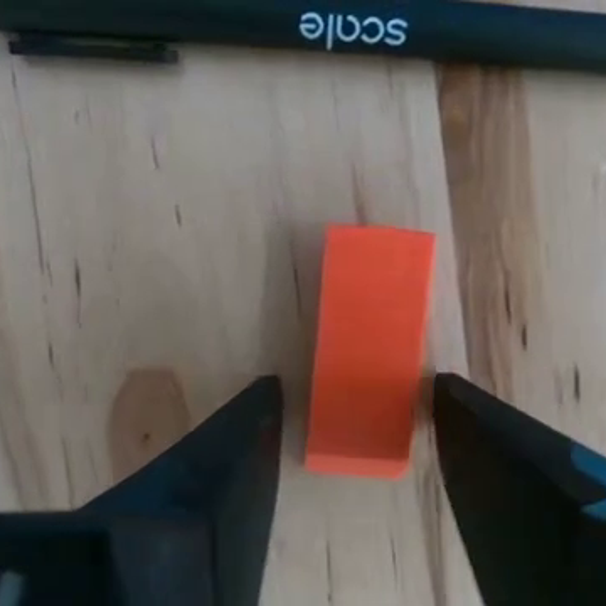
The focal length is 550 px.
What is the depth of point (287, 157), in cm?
9.5
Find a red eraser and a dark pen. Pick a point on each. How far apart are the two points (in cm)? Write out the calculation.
Red eraser: at (371, 350), depth ~ 9.4 cm
Dark pen: at (337, 29), depth ~ 8.9 cm
Offset across the image ~ 5.3 cm
Depth offset = 9.4 - 8.9 = 0.5 cm
Straight-line distance = sqrt(offset across the image**2 + depth offset**2) = sqrt(5.3**2 + 0.5**2) = 5.3 cm
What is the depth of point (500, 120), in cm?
9.5
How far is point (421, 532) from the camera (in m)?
0.106
